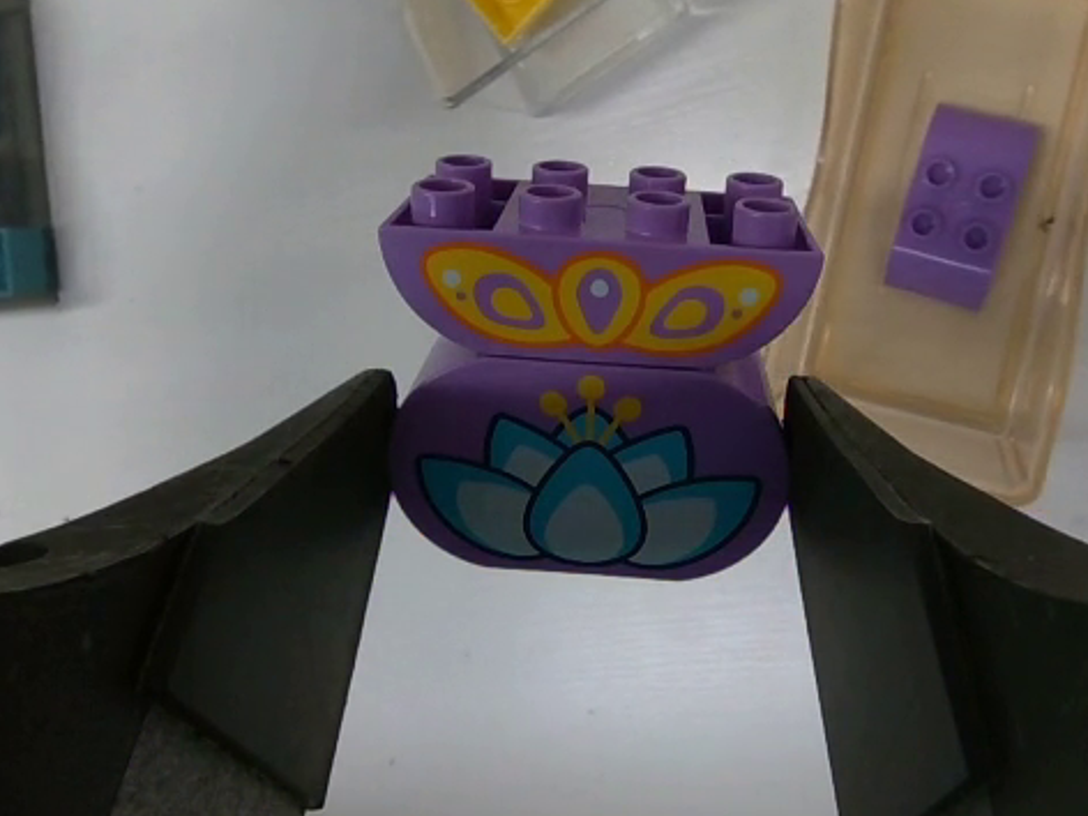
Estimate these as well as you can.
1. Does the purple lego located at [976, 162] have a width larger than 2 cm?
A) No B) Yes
B
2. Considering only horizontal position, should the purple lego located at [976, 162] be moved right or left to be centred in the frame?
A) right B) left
B
